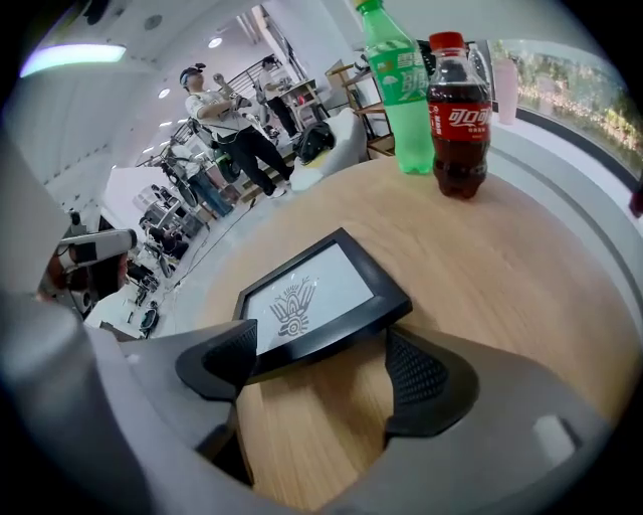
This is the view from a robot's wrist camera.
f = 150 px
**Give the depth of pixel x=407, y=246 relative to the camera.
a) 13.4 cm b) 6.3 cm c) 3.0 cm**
a

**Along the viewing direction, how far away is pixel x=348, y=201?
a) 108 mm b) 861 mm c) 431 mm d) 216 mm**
d

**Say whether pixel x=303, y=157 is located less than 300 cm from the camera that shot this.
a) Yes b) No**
a

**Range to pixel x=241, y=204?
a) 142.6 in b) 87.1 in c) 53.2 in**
b

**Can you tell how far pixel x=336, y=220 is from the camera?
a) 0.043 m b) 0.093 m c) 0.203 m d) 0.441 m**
c

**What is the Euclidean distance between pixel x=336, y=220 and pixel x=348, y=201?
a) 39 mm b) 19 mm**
a

